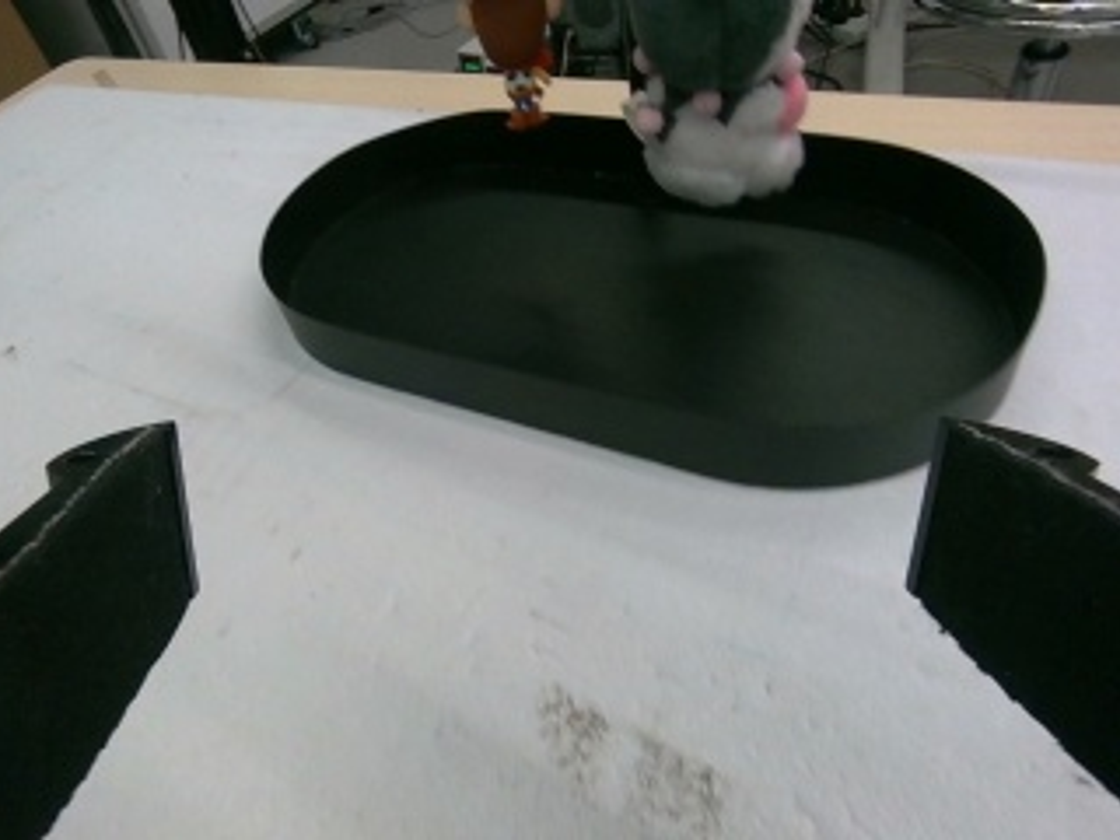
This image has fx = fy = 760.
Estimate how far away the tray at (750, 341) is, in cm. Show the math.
Actual span ≈ 29.2 cm
Edges: (265, 267), (1026, 329)
Span in pixels = √((1026 − 265)² + (329 − 267)²) = 764 px
Depth = focal length × actual span ÷ span in pixels = 760 × 29.2 ÷ 764 = 29.0 cm
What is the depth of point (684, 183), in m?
0.277
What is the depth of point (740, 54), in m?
0.232
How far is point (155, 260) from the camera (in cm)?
40.1
